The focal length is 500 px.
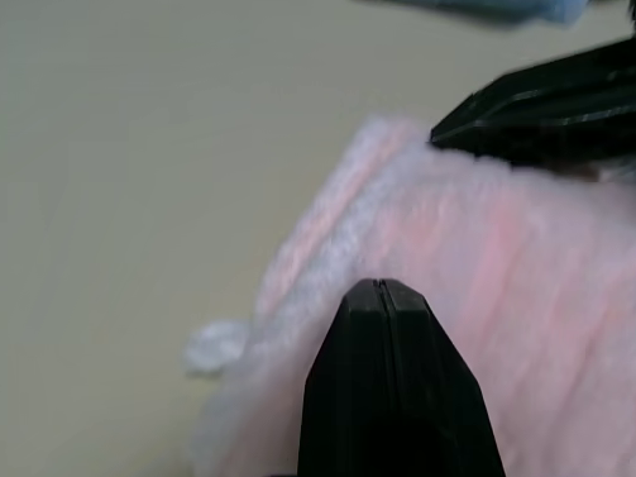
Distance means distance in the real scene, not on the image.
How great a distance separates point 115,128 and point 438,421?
0.833 feet

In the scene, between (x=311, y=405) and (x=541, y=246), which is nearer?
(x=311, y=405)

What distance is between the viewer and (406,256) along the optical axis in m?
0.134

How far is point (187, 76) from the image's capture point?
30.1 cm

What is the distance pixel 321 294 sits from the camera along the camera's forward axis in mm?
131

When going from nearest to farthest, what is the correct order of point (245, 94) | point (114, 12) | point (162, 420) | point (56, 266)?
point (162, 420) → point (56, 266) → point (245, 94) → point (114, 12)

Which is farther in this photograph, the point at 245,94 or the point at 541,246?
the point at 245,94

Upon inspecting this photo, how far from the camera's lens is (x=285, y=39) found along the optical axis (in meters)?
0.316

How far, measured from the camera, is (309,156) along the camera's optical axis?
238 mm

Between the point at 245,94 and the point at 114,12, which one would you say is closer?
the point at 245,94

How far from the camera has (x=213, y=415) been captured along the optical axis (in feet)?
0.384

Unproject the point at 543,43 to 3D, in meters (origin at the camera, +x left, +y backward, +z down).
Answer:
(-0.126, -0.278, -0.109)

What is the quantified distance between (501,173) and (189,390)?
12.2 cm

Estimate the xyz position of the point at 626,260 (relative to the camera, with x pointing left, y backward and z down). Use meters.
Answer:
(-0.082, -0.130, 0.006)

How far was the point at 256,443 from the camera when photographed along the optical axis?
0.113 m

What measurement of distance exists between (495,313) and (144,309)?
0.129m

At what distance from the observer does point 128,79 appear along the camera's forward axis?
308mm

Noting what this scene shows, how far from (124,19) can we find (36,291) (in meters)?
0.243

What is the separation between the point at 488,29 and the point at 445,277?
8.72 inches

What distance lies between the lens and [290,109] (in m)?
0.265

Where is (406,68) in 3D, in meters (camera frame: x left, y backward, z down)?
(-0.049, -0.278, -0.094)

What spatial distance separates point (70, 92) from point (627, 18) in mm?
332

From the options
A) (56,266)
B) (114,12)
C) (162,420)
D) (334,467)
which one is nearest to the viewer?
(334,467)
